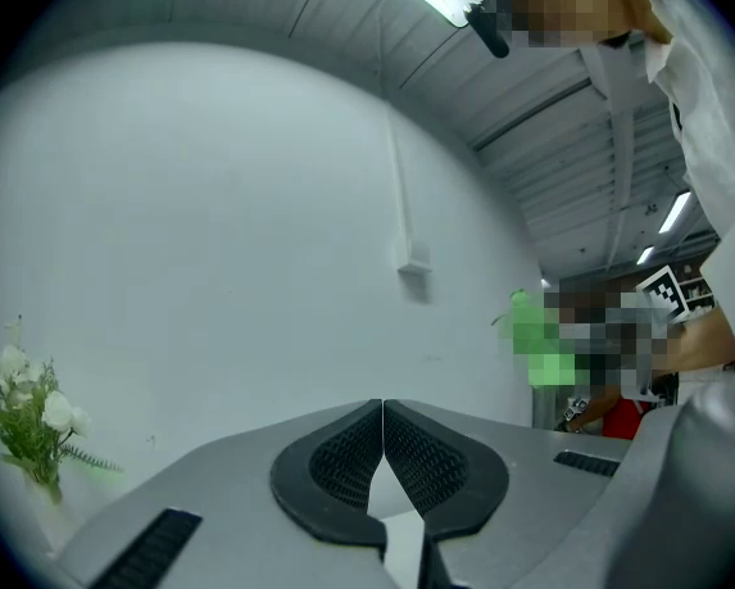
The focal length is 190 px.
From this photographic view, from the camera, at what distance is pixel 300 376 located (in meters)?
0.297

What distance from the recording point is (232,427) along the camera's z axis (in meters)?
0.222

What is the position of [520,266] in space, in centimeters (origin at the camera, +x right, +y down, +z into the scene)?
(101.8, -20.4, 108.9)

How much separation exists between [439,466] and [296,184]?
18.59 inches

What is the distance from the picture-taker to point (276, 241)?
0.328 metres

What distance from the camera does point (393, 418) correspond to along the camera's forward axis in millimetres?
89

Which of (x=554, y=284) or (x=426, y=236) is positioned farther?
(x=554, y=284)

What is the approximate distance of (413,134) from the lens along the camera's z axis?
0.715 m

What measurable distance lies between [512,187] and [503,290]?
1.555 meters

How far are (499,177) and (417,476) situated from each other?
223.2 cm

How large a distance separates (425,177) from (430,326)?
21.66 inches

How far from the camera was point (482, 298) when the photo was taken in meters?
0.673

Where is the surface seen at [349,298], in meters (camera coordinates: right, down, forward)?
(-0.035, 0.007, 0.379)

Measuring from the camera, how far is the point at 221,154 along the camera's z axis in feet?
0.970

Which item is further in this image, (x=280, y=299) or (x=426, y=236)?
(x=426, y=236)

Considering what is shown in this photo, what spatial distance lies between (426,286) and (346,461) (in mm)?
478

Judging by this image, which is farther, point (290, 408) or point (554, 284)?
point (554, 284)

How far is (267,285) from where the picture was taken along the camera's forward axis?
30.5 centimetres

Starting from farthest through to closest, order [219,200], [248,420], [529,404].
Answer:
[529,404] → [219,200] → [248,420]

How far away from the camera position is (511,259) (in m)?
0.994

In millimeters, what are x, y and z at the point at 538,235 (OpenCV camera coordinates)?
(2425, -890, 2173)

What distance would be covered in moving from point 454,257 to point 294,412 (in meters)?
0.628

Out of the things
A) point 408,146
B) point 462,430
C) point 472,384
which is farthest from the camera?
point 408,146
